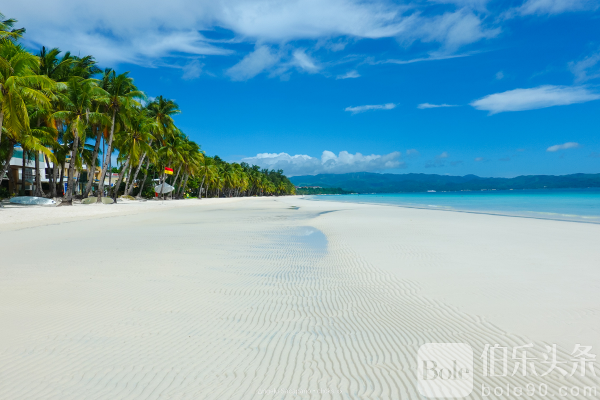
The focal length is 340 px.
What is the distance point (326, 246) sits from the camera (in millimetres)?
9344

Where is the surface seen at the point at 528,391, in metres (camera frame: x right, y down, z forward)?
(1.77, 1.49, 2.62)

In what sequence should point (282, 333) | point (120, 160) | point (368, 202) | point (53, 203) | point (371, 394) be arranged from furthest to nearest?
point (368, 202) → point (120, 160) → point (53, 203) → point (282, 333) → point (371, 394)

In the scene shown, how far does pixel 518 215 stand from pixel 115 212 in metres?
25.6

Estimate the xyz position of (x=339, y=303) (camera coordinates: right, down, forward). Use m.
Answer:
(0.54, 1.41, 4.60)

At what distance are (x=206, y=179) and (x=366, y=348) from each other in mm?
68947

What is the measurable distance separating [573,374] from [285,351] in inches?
94.8

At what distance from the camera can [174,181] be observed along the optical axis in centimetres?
4959

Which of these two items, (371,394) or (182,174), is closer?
(371,394)

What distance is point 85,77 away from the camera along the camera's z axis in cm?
3088

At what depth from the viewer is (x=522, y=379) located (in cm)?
275

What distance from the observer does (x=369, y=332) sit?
11.8 feet

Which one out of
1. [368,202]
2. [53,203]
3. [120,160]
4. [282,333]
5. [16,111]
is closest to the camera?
[282,333]

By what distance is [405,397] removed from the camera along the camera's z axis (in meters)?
2.50

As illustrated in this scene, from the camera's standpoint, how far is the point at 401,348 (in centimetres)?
322

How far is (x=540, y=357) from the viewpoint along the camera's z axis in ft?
9.98

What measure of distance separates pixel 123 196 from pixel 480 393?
44.0 metres

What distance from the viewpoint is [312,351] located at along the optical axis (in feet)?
10.3

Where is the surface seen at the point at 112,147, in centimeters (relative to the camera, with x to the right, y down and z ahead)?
(-1849, -521, 3328)

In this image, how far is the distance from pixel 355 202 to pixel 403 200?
14.7 m

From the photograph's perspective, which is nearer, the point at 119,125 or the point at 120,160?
the point at 119,125

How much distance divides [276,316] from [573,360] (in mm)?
2904

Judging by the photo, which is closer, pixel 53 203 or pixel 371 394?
pixel 371 394
